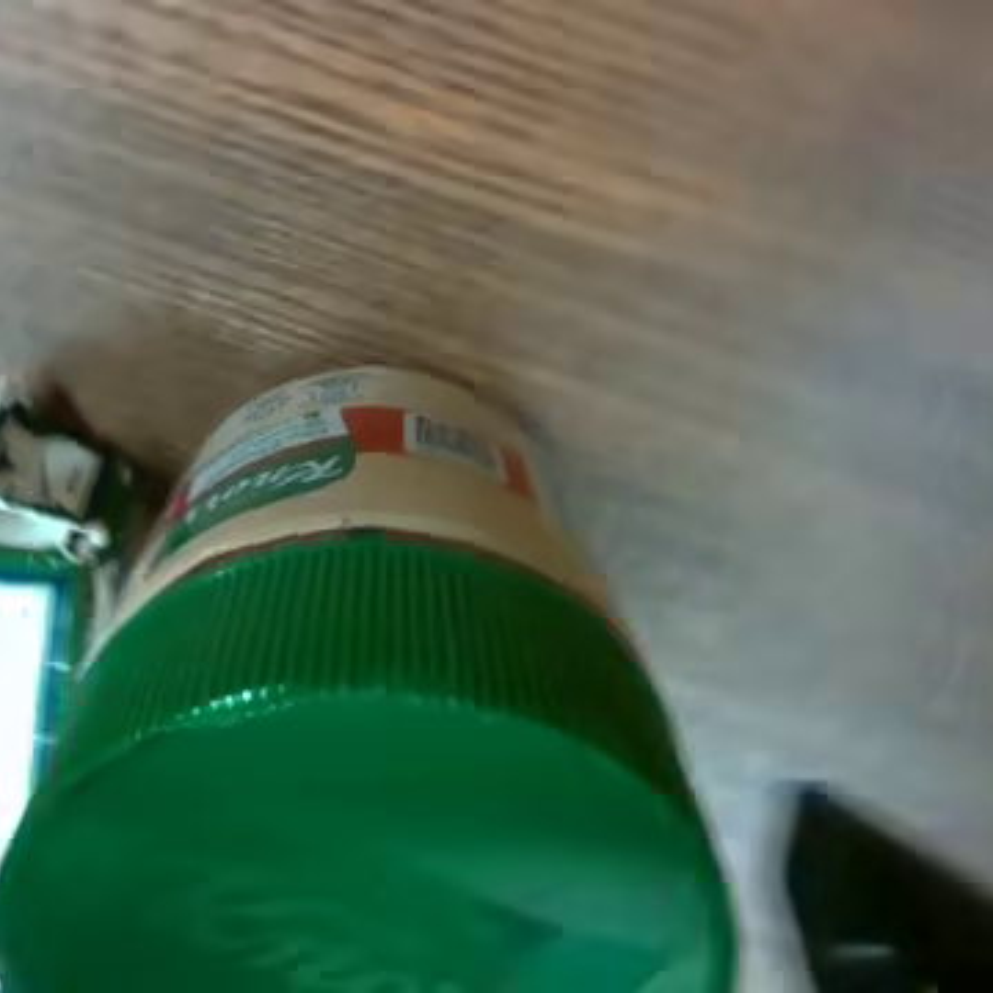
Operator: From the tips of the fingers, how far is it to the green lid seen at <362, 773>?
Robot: Around 0.031 metres, I'd say.
